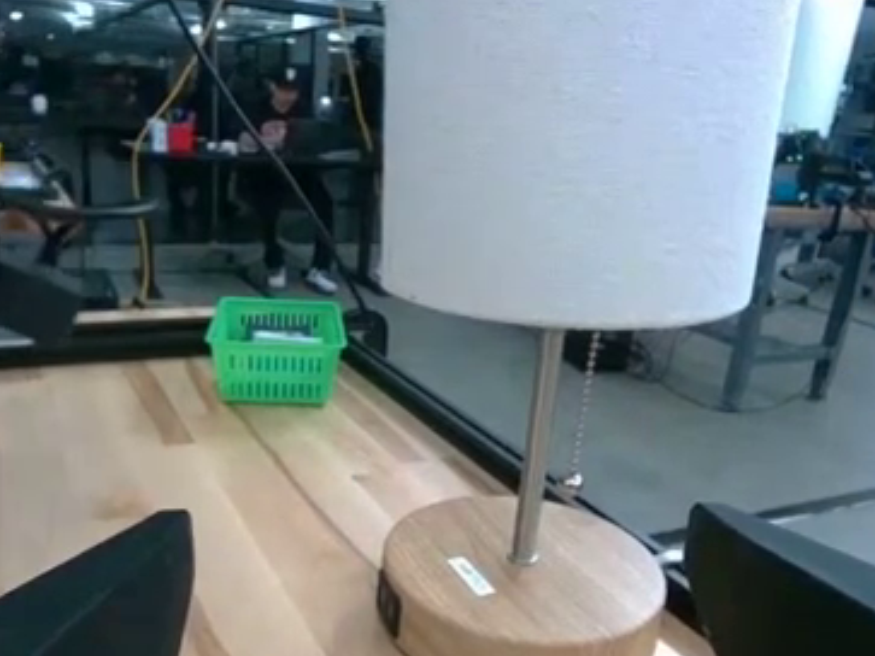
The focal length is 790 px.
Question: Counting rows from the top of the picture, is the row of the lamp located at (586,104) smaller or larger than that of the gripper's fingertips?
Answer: smaller

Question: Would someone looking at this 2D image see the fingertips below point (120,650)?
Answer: no

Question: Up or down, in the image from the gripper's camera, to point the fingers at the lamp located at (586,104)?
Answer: up

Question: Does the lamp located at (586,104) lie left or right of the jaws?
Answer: right

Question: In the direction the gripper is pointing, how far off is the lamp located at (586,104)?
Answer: around 17.5 cm

